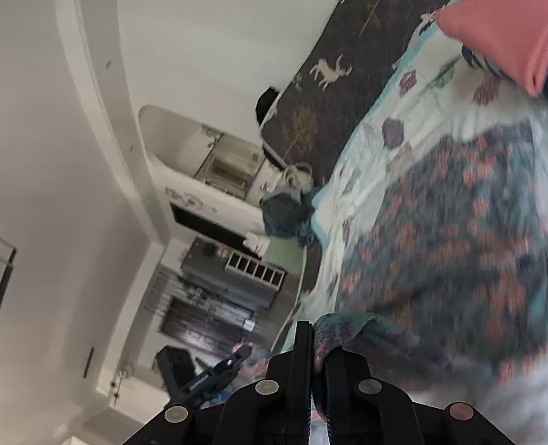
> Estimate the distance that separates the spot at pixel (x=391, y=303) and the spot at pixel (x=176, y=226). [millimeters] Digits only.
4462
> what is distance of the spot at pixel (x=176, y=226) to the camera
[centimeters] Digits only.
447.0
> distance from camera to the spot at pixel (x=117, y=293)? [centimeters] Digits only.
414.2
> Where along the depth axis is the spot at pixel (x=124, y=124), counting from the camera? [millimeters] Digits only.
2319
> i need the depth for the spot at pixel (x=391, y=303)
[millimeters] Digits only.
337
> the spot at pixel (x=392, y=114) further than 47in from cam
no
